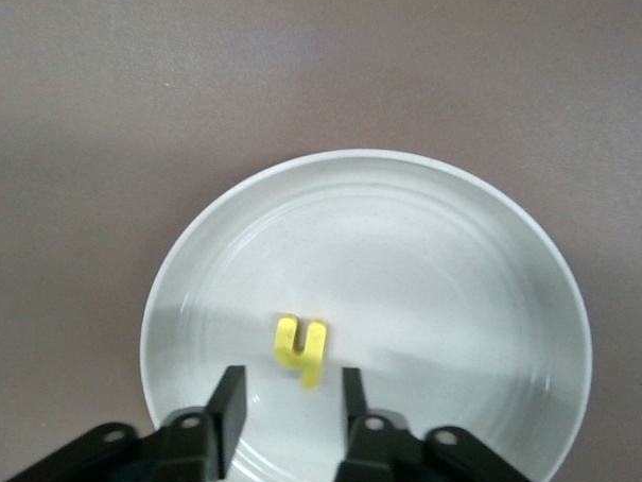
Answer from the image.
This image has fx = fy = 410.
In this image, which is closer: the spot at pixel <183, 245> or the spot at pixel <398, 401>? spot at pixel <183, 245>
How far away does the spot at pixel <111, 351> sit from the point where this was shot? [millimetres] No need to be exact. 216
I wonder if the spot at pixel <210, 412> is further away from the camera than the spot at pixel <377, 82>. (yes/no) No
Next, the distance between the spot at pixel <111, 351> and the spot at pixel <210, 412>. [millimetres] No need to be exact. 119
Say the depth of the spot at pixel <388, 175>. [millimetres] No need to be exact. 171
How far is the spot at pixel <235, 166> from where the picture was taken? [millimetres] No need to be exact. 193
